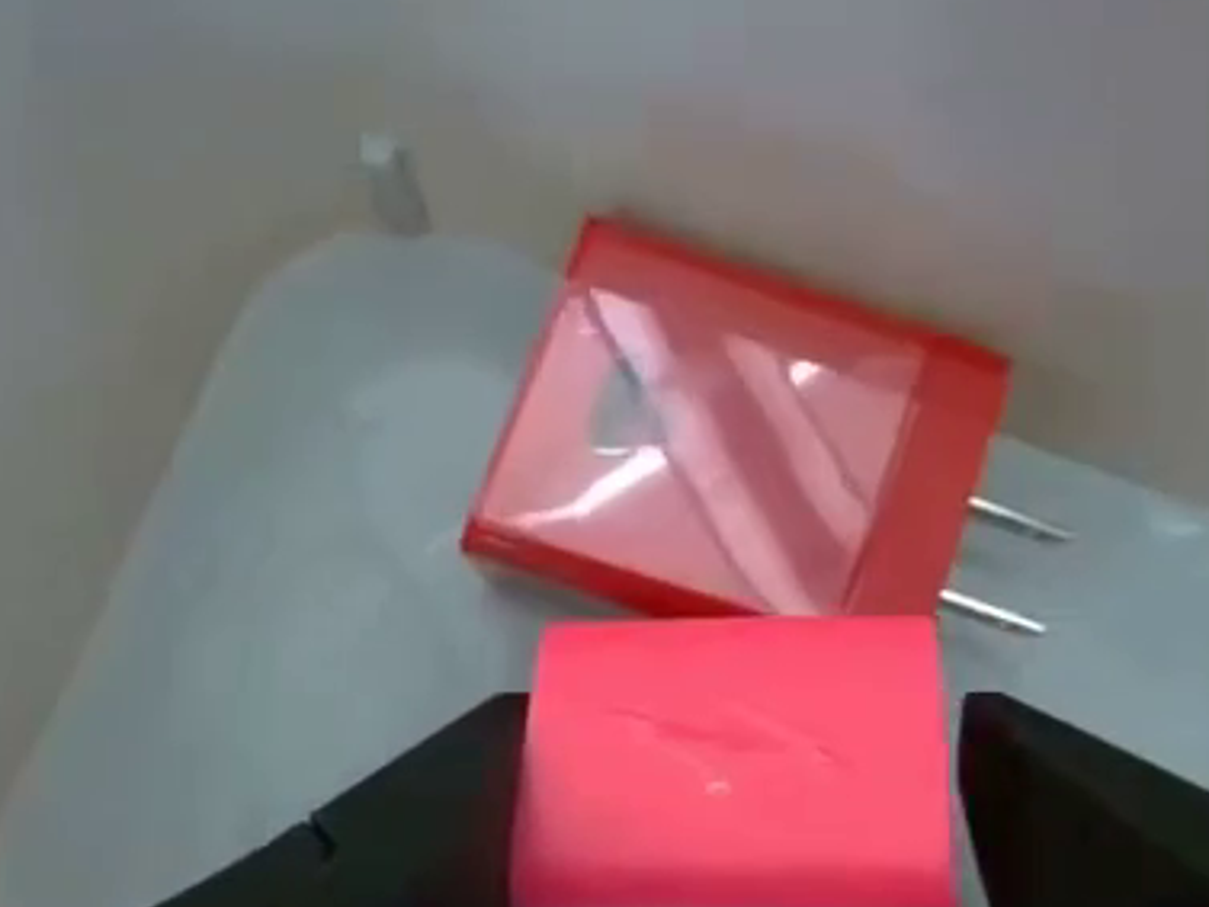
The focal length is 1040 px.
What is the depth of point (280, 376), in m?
0.155
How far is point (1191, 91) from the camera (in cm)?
9.2
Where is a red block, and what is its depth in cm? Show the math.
Location: (735, 806)
Edges: (517, 809), (950, 809)
Size in pixels = 950 - 517 = 433 px
True size ~ 3.7 cm
Depth = focal length * true size / size in pixels = 1040 * 3.7 / 433 = 8.9 cm
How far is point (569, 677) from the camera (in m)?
0.096
